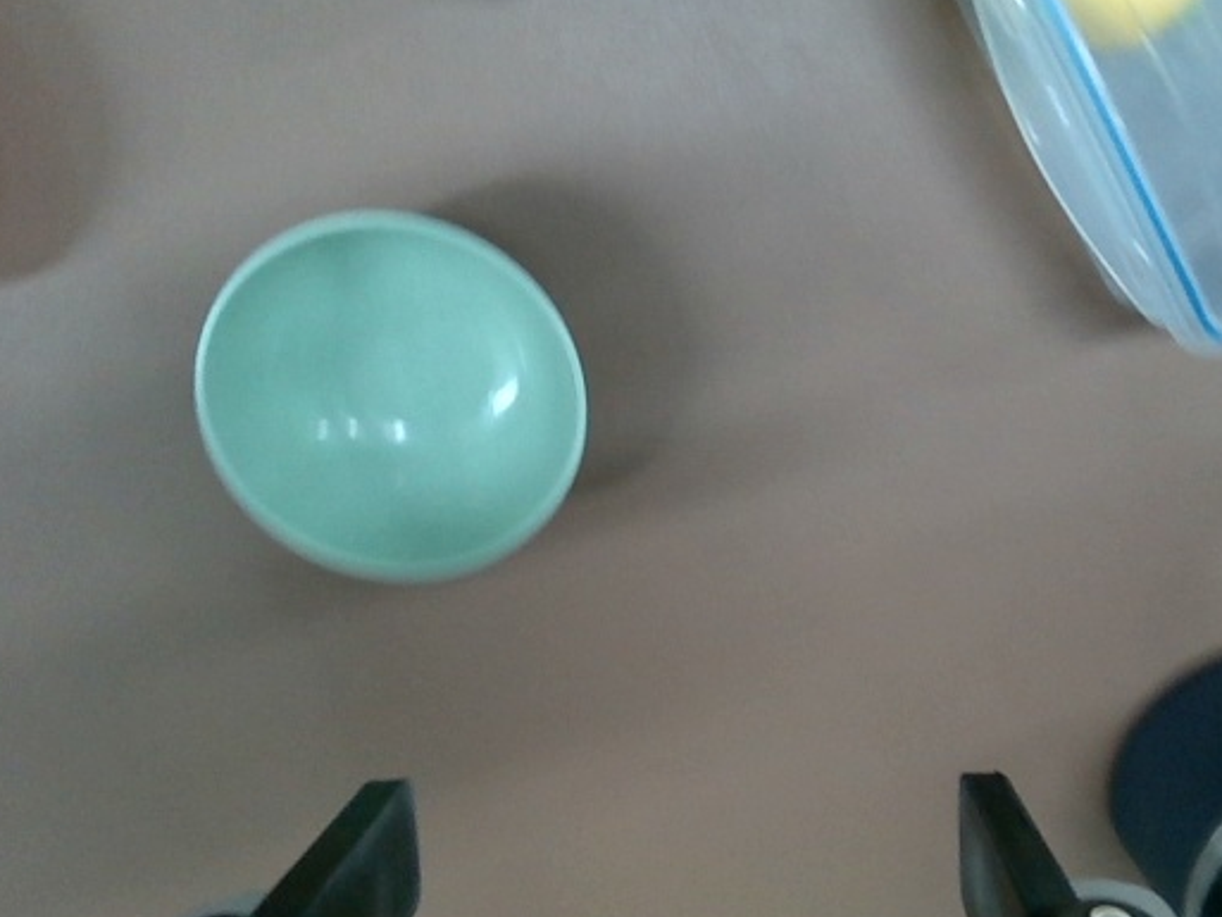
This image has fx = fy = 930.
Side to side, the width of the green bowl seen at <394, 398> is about 14 centimeters.
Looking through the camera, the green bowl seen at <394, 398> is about 37 centimeters away.
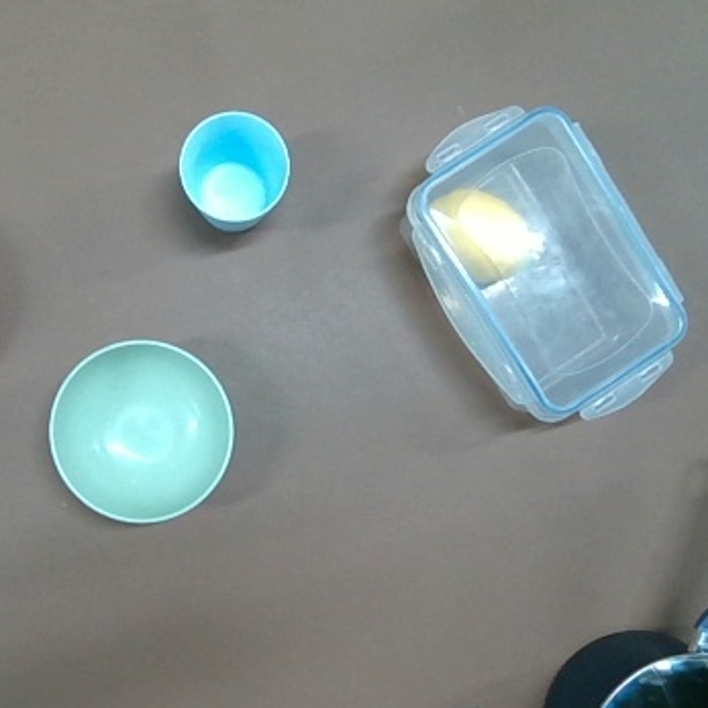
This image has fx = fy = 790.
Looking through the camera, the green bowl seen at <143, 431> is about 63 centimeters away.
